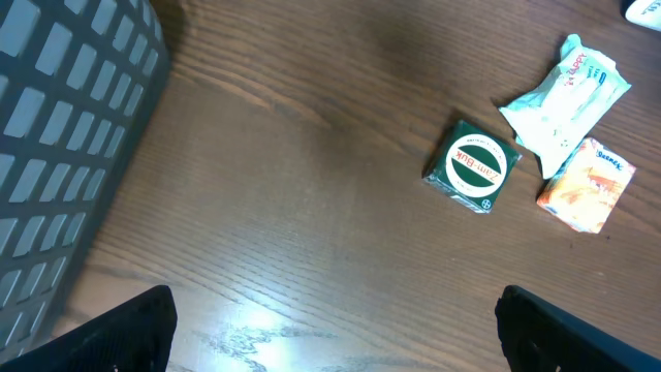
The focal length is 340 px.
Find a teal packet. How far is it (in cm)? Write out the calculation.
Position in the image: (469, 172)
Edge pixels: (454, 199), (490, 135)
Apparent size = √((490 - 454)² + (199 - 135)²) = 73 px
Real size ≈ 6.5 cm
Distance = focal length × real size / apparent size = 340 × 6.5 / 73 = 30.3 cm
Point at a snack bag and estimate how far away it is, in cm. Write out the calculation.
Position in the image: (552, 117)
Edge pixels: (523, 145), (607, 57)
Apparent size = √((607 - 523)² + (145 - 57)²) = 122 px
Real size ≈ 11.1 cm
Distance = focal length × real size / apparent size = 340 × 11.1 / 122 = 30.9 cm
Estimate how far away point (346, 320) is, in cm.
30.7
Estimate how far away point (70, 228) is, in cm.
24.9
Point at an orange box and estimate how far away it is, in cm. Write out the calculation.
Position in the image: (584, 190)
Edge pixels: (564, 222), (611, 151)
Apparent size = √((611 - 564)² + (222 - 151)²) = 85 px
Real size ≈ 7.6 cm
Distance = focal length × real size / apparent size = 340 × 7.6 / 85 = 30.4 cm
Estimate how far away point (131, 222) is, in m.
0.304
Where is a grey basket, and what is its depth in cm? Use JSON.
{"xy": [86, 60], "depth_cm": 19.5}
